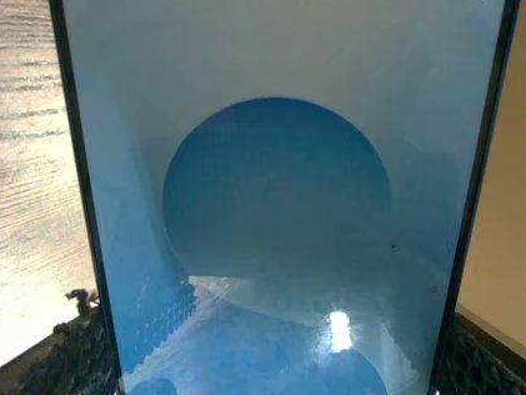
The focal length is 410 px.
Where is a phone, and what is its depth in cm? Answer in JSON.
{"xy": [280, 88], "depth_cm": 7.5}
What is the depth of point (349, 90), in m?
0.07
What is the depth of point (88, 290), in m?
0.23
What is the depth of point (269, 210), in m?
0.08
